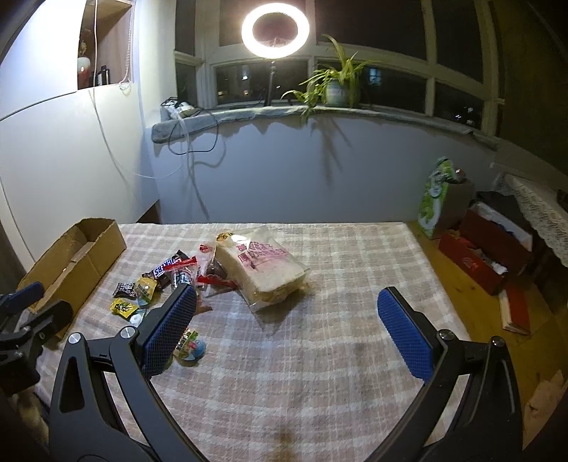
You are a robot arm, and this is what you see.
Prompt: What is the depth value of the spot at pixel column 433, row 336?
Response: 6.0 cm

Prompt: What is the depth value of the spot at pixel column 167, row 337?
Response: 7.1 cm

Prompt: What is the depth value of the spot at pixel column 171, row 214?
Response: 88.9 cm

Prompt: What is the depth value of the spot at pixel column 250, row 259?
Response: 26.2 cm

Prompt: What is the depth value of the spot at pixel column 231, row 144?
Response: 72.0 cm

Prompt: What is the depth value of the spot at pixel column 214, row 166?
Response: 76.7 cm

